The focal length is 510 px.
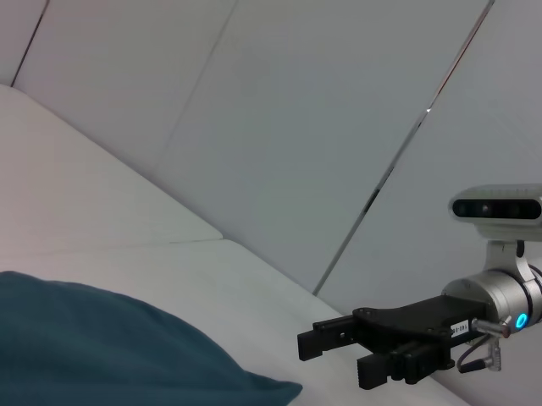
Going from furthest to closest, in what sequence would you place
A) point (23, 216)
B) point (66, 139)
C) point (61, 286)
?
point (66, 139), point (23, 216), point (61, 286)

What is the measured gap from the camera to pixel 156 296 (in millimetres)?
567

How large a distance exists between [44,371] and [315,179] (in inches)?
23.37

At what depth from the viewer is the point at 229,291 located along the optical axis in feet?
2.252

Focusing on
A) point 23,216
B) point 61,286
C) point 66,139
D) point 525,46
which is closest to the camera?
point 61,286

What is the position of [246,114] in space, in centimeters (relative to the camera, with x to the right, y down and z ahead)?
(-3.4, -16.5, 92.3)

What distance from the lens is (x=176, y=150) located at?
98.2cm

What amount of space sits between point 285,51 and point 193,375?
625 millimetres

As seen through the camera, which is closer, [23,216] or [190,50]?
[23,216]

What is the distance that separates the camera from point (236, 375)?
45.9 centimetres

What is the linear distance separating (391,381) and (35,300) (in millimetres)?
466

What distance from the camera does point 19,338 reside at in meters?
0.362

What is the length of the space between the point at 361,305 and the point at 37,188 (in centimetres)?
51.3

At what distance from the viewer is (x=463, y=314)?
0.426 m

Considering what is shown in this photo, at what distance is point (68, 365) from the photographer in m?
0.361

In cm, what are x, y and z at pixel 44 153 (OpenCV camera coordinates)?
(-34.7, -8.3, 81.5)

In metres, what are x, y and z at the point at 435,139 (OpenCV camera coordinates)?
(0.260, -0.104, 0.797)

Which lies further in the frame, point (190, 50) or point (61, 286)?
point (190, 50)

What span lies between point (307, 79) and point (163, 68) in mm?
293

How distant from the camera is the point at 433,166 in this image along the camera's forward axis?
799 millimetres

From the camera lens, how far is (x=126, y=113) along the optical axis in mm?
1024

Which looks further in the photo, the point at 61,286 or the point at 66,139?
the point at 66,139

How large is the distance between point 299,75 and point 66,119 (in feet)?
1.663
